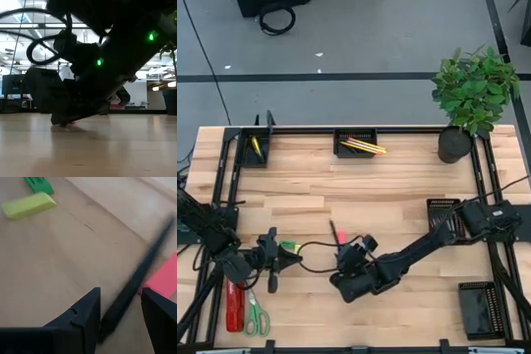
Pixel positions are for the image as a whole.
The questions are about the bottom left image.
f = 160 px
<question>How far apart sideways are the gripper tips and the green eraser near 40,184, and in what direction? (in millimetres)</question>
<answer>89 mm left</answer>
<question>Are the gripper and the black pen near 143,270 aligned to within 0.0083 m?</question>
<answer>no</answer>
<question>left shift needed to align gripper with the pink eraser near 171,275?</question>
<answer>no</answer>
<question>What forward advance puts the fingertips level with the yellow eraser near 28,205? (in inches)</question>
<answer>3.0 in</answer>
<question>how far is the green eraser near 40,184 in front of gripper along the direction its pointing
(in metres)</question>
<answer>0.108 m</answer>
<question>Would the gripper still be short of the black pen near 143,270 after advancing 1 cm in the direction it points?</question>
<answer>yes</answer>
